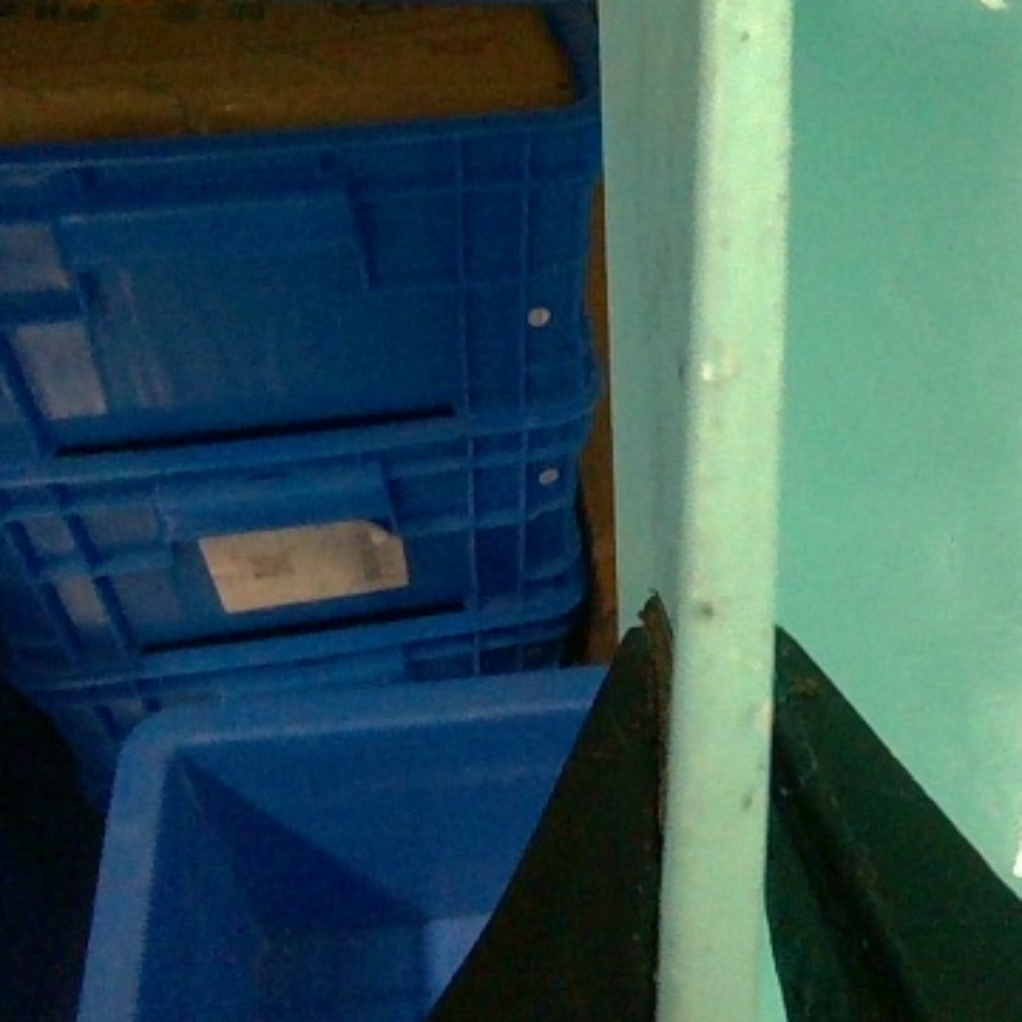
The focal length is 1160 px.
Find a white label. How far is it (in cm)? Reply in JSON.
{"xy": [299, 560], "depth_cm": 56.2}
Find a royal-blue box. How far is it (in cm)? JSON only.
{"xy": [339, 841], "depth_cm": 45.4}
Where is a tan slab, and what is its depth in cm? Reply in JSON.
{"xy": [171, 72], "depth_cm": 44.4}
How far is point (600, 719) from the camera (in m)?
0.081
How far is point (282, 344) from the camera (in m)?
0.480
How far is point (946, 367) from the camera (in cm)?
17.2
